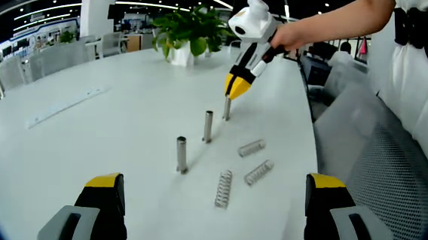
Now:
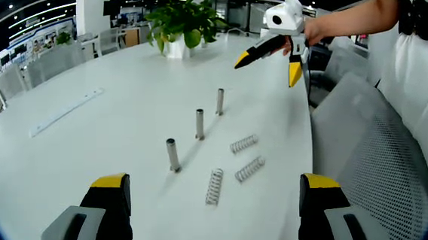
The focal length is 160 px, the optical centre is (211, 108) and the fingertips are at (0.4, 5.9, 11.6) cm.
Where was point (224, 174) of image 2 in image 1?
[233, 176]
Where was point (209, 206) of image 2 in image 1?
[218, 207]
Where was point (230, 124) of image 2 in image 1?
[237, 129]
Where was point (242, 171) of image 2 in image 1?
[251, 174]
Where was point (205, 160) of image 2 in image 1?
[213, 162]
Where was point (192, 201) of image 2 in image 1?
[200, 202]
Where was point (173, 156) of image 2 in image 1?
[182, 155]
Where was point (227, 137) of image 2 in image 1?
[235, 141]
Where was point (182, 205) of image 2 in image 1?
[190, 206]
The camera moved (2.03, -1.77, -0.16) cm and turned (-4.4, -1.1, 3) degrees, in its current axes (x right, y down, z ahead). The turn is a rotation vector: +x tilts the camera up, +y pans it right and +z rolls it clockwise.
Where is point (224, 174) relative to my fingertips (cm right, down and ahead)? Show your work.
In image 1: (233, 176)
Lens distortion: small
Corrected for the turn = (233, 176) rotated by (4.4, 1.1, -3) degrees = (239, 161)
Shift in x = 239 - 224 = 15 px
Pixels from centre = 239 - 211 = 28 px
Depth = (focal length * move right - pixels from centre * move ahead) / shift = (160 * 2.03 - 28 * (-0.16)) / 15 = (324.8 - (-4.48)) / 15 = 329.28 / 15 = 22.0 cm
Right of the camera: about 1.9 cm
Down from the camera: about 9.5 cm
From the fingertips = (right, down, depth) - fingertips = (1.9, 9.5, 22.0) - (0.4, 5.9, 11.6) = (1.5, 3.6, 10.4) cm
Would closing now pinch that exact spot? no
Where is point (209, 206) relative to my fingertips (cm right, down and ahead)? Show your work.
In image 1: (218, 207)
Lens distortion: too large to triangulate
Estimated depth: about 17.4 cm
Right of the camera: about -0.3 cm
Down from the camera: about 12.2 cm
From the fingertips = (right, down, depth) - fingertips = (-0.3, 12.2, 17.4) - (0.4, 5.9, 11.6) = (-0.7, 6.3, 5.8) cm
Would closing now pinch that exact spot? no
